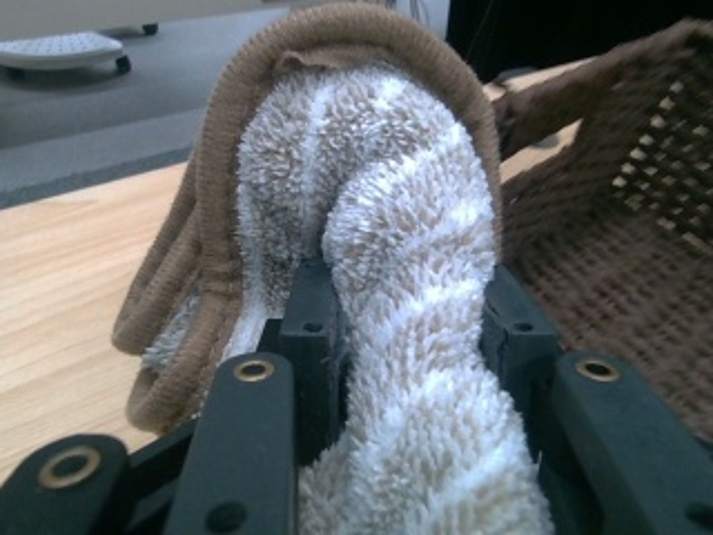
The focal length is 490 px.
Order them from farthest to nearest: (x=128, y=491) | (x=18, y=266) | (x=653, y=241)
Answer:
(x=653, y=241)
(x=18, y=266)
(x=128, y=491)

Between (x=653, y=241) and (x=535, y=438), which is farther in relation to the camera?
(x=653, y=241)

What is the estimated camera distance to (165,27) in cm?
195.1

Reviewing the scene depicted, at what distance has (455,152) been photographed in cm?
9.2

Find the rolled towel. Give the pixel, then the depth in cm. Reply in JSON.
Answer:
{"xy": [377, 201], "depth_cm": 8.8}

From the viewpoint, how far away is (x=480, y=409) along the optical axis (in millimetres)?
75

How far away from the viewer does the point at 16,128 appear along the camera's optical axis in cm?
137.9

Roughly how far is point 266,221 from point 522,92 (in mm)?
126

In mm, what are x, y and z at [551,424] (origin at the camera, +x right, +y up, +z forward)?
(30, -24, 74)

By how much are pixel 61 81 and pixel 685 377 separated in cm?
188.9

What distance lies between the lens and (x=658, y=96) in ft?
0.947

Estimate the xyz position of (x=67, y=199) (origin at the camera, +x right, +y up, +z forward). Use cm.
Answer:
(-18.4, 4.3, 30.3)

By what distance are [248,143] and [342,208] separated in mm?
24

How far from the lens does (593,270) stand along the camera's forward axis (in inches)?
11.24

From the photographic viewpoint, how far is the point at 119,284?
25.9 centimetres

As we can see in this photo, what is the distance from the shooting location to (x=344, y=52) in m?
0.094

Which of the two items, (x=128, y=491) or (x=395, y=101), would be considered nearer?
(x=128, y=491)
